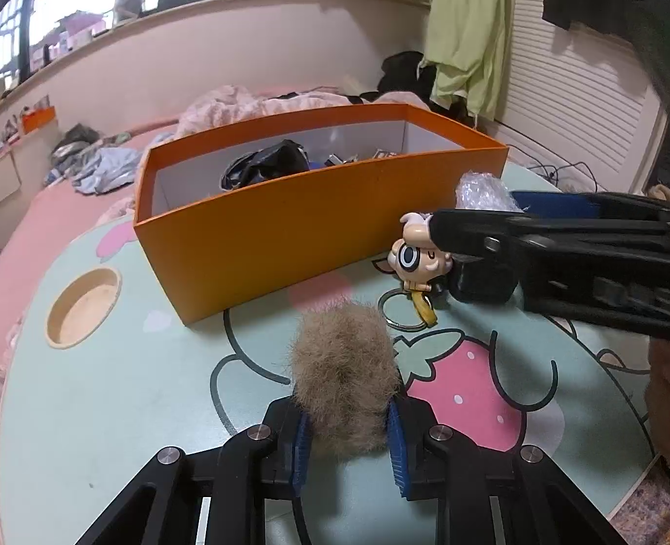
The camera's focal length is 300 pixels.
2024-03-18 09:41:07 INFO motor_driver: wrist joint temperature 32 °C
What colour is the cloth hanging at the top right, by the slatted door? Light green
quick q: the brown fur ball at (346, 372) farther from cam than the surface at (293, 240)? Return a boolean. False
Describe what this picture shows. A black gripper holds a fuzzy brown item over a round, strawberry-patterned table with an open box and a cartoon figure keychain on it, and a bed with clothes on it is in the background.
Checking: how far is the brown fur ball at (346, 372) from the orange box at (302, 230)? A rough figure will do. 8 centimetres.
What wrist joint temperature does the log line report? 32 °C
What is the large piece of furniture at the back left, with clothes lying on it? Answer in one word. Bed
